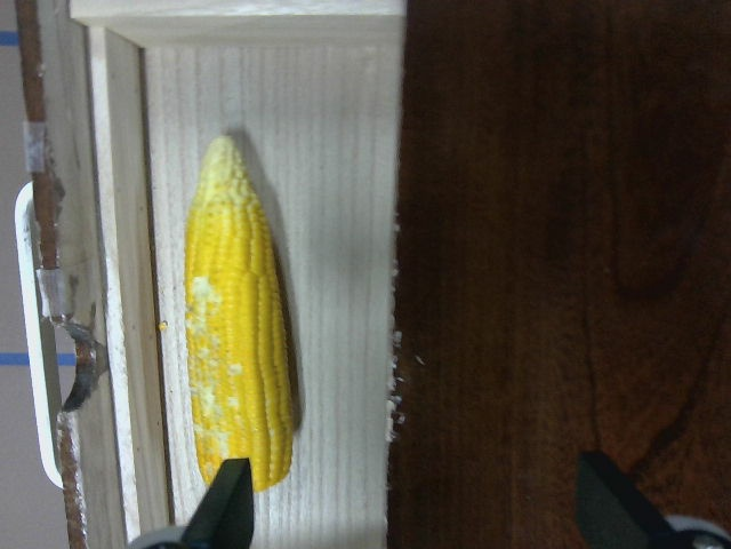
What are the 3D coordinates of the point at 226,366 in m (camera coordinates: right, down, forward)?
(-0.070, 0.044, 0.260)

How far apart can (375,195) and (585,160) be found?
0.12m

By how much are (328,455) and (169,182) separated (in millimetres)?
181

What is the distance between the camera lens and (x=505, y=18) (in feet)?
0.65

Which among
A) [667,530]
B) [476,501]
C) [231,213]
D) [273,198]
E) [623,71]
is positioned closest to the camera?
[667,530]

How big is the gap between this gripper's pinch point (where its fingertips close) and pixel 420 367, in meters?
0.06

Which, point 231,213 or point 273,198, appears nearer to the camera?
point 231,213

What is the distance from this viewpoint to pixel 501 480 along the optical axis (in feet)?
0.75

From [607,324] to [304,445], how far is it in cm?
18.5

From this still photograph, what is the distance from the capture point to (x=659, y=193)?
213mm

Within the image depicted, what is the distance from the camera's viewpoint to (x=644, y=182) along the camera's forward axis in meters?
0.21

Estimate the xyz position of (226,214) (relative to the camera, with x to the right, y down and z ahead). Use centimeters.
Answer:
(-6.8, -3.0, 25.5)

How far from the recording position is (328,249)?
0.969 feet

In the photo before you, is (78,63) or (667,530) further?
(78,63)

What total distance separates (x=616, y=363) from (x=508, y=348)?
4.7 centimetres

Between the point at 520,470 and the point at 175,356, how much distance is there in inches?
7.68

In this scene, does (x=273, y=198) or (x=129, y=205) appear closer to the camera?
(x=129, y=205)

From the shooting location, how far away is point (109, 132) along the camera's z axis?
0.25m

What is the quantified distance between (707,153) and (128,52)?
0.27m

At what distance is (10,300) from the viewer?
40.9 cm

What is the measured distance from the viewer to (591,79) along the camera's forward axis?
0.672 ft

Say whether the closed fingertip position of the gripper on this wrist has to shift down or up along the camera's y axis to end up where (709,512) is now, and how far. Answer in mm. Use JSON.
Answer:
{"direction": "down", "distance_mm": 49}

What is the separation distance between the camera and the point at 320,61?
279 millimetres

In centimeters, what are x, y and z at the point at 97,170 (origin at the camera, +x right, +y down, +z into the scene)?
(-12.7, -5.0, 24.9)

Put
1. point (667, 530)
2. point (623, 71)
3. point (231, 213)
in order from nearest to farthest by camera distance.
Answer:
point (667, 530) → point (623, 71) → point (231, 213)

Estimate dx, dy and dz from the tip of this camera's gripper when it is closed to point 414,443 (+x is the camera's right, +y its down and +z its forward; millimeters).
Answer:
(7, 12, 61)

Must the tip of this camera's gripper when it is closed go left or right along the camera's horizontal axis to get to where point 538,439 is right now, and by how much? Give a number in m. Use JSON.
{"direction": "right", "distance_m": 0.060}
